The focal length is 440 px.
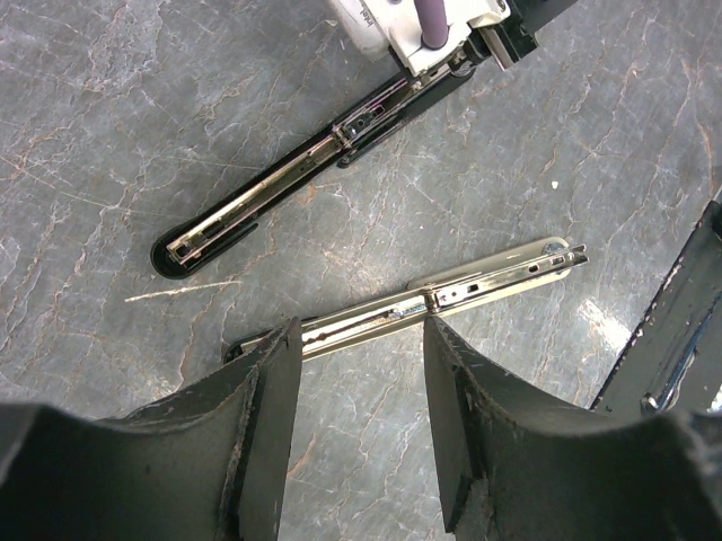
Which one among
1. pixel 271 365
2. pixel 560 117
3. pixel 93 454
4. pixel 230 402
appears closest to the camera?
pixel 93 454

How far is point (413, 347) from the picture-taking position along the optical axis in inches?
12.94

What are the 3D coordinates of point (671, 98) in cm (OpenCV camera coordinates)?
(30.6, -17.4, 44.0)

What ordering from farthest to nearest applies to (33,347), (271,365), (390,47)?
1. (33,347)
2. (390,47)
3. (271,365)

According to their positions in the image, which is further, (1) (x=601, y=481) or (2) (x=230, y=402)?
(2) (x=230, y=402)

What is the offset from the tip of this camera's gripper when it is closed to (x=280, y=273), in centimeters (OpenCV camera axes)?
(-5.7, -1.8, 15.1)

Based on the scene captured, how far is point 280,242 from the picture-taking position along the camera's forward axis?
0.989ft

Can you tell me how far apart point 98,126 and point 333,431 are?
24.7 cm

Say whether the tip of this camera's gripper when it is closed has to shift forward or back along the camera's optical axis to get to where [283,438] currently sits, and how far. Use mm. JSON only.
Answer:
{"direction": "back", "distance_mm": 33}

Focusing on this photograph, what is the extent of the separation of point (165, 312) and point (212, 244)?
0.175 feet

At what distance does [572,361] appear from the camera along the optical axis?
0.38 m

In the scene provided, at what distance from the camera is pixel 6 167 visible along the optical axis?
0.827ft

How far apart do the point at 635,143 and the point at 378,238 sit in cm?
28.3

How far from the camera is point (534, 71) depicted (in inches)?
15.13

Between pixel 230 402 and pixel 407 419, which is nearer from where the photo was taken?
pixel 230 402

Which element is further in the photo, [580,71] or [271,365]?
[580,71]

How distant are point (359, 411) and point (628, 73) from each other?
0.40 m

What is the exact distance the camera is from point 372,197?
1.069ft

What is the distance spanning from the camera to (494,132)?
36.6 centimetres

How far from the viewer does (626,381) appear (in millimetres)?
394

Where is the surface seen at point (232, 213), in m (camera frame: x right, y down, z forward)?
(-0.083, -0.036, 0.272)

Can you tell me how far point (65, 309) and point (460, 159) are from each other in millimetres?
291

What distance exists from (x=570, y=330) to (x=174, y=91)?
35.6 centimetres

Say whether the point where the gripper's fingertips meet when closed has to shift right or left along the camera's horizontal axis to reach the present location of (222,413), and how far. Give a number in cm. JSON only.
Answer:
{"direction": "left", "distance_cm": 2.2}

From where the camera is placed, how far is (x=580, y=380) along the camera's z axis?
1.241 feet

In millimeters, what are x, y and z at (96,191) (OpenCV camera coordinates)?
(-165, -49, 266)

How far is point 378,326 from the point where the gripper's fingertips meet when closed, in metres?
0.15
